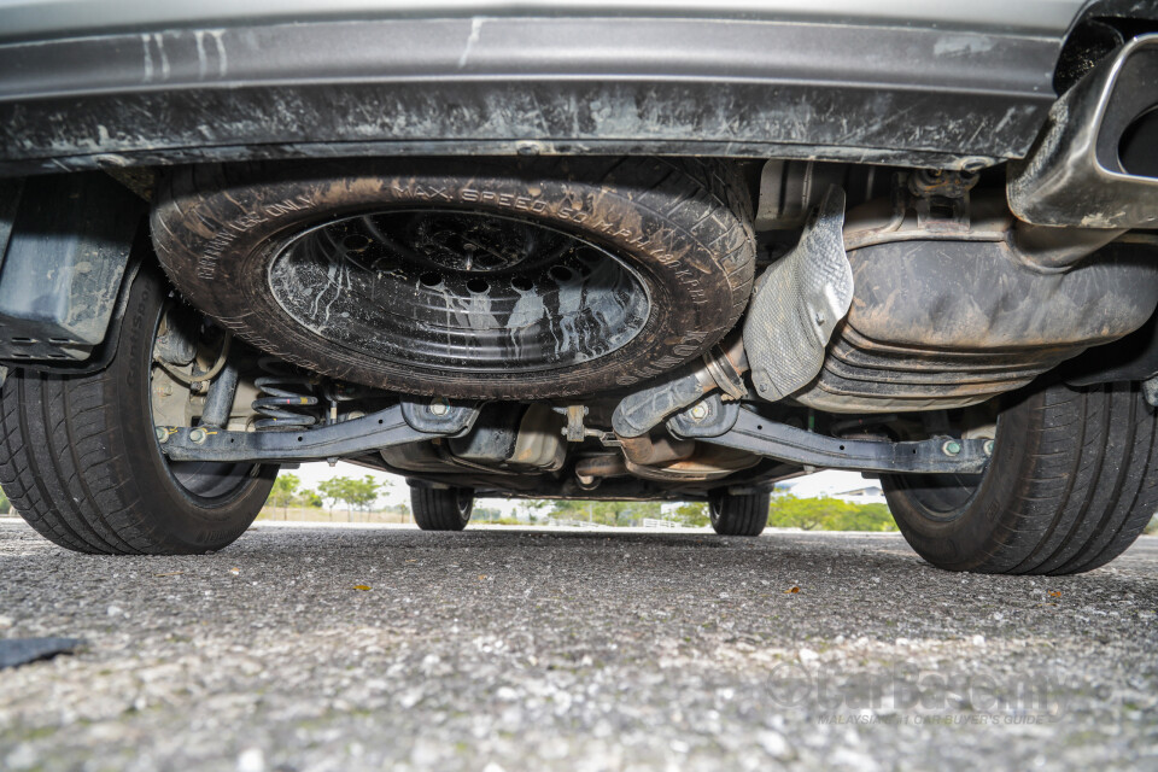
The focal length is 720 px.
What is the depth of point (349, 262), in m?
0.88
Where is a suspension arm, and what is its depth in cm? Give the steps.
Location: (321, 436)
Edges: (162, 450), (478, 414)
Size in the image = sqrt((478 - 162)**2 + (450 - 414)**2) = 318 px
True size ~ 46.4 cm
Depth = focal length * true size / size in the image = 720 * 46.4 / 318 = 105.1 cm
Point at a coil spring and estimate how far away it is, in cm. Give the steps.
Location: (284, 397)
Edges: (261, 358), (300, 427)
Size in the image = sqrt((300 - 261)**2 + (427 - 358)**2) = 79 px
True size ~ 12.7 cm
Depth = focal length * true size / size in the image = 720 * 12.7 / 79 = 115.7 cm
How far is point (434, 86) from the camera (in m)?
0.54
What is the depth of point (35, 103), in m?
0.55
